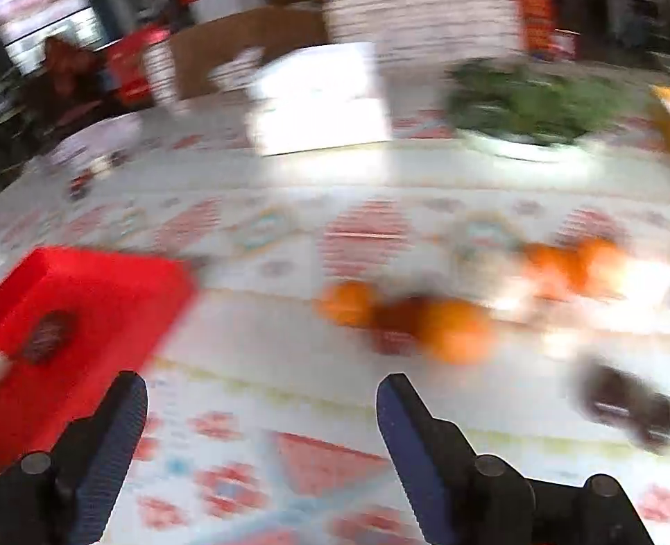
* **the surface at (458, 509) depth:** 69 mm.
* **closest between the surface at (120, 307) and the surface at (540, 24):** The surface at (120, 307).
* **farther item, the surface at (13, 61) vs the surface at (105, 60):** The surface at (13, 61).
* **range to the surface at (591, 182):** 315 mm.
